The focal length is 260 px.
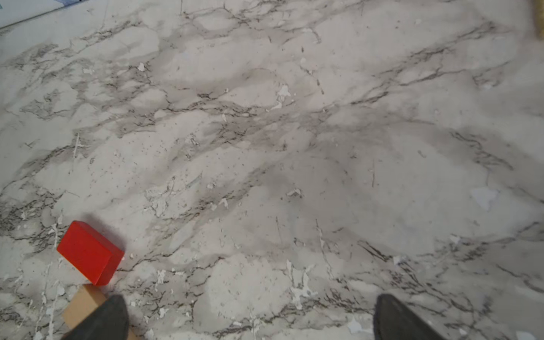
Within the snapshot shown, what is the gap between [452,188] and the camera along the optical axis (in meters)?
0.20

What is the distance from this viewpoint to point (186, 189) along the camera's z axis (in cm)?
23.3

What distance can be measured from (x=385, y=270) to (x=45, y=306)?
0.30 meters

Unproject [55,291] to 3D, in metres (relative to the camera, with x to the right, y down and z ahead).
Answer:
(-0.207, 0.108, 0.224)

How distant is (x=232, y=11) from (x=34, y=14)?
1.297 ft

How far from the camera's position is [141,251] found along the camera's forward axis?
0.22 metres

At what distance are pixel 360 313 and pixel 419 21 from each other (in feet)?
0.76

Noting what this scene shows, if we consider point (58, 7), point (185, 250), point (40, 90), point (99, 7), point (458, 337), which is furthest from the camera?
point (58, 7)

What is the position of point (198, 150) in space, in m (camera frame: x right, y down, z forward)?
(-0.072, -0.018, 0.243)

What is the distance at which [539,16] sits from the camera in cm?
21.9

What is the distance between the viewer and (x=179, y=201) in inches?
9.07

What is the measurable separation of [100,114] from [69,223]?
0.12 meters

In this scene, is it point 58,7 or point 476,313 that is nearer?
point 476,313

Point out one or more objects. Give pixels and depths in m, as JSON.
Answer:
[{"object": "red bar", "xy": [89, 251], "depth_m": 0.214}]

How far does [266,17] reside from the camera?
282 mm

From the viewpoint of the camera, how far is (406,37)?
0.792 ft

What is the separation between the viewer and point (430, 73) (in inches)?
8.92

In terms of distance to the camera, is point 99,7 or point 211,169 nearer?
point 211,169
